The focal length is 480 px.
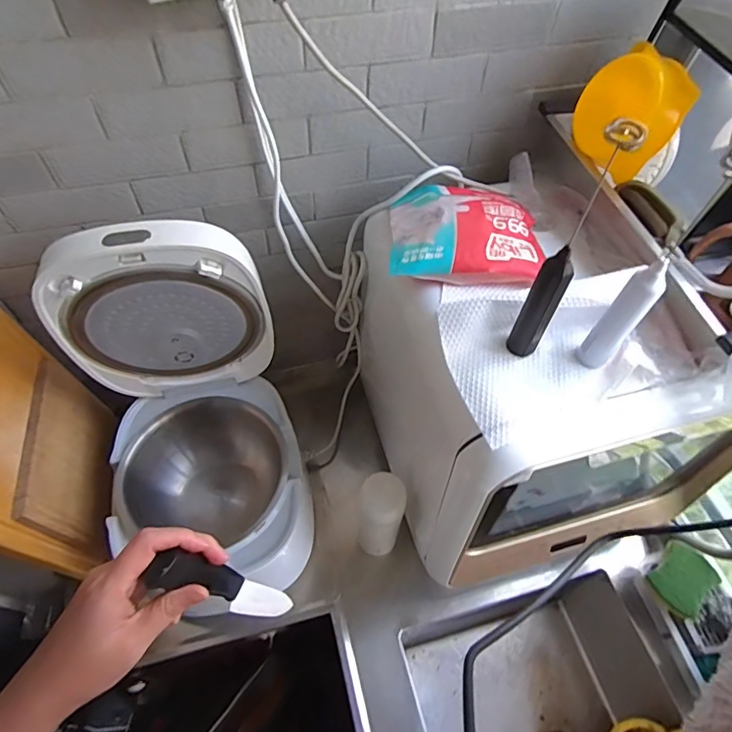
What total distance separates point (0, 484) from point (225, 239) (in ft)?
1.27

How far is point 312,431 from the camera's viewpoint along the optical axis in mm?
949

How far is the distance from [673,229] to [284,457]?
54.9 centimetres

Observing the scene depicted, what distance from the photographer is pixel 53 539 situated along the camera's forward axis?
2.066ft

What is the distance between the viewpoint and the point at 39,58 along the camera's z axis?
46.3 cm

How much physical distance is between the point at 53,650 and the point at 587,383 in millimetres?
478

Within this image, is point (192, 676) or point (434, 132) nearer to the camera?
point (434, 132)

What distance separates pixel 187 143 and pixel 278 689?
1.05 metres

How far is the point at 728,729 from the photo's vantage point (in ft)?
0.57

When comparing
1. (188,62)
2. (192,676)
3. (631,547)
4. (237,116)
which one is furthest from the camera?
(192,676)

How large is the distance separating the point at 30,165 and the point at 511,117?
1.945ft

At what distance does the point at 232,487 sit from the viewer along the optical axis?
790 millimetres

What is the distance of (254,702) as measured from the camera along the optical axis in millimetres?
1003

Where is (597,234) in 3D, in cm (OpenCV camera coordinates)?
(27.8, -15.8, 57.8)

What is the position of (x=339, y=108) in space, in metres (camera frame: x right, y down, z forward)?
(-0.032, -0.310, 0.581)

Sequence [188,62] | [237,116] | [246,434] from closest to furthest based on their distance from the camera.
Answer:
[188,62]
[237,116]
[246,434]

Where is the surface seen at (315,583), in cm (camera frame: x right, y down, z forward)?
(-8.9, 38.4, 84.9)

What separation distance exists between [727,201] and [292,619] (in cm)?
81.4

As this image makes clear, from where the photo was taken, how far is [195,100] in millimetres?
532

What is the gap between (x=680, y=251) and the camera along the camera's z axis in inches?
20.22

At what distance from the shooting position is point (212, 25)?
1.576 ft

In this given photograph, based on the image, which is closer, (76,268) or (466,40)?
(76,268)

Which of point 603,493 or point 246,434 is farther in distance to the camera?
point 603,493
